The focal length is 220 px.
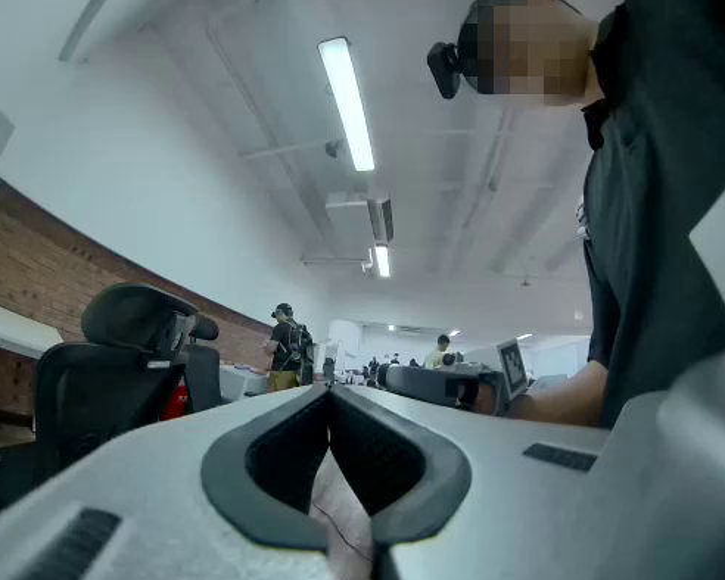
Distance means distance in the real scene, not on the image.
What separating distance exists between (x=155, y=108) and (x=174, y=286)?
1652 millimetres

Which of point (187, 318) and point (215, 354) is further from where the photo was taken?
point (215, 354)

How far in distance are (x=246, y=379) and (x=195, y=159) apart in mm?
2308

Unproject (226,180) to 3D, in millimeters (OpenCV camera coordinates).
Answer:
(-1503, -1242, 2034)

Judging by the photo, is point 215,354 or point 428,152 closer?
point 215,354

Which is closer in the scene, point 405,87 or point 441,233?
point 405,87

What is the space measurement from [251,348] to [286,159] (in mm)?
2649

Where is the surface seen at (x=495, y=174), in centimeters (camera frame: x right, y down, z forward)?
(178.0, -145.8, 254.4)

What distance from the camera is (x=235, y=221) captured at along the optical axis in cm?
229.6

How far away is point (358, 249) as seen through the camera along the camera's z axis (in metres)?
3.47

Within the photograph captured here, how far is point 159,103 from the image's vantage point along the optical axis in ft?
3.38

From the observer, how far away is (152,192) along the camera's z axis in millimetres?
1234

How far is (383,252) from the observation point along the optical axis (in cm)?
357.7

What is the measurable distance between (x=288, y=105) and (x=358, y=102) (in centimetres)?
88.4

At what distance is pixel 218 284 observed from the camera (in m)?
2.16

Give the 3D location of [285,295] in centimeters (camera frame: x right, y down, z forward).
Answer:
(-130.0, 9.6, 360.6)

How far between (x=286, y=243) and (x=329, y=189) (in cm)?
118.6

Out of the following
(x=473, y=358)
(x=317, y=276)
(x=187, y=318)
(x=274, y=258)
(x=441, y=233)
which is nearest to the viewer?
(x=473, y=358)

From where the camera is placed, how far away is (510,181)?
8.719 feet

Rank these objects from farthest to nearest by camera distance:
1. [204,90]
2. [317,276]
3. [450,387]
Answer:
[317,276] → [204,90] → [450,387]

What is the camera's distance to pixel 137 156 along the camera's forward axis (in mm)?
1021

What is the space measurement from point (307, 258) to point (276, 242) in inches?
37.14

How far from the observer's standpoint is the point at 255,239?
2.73 metres
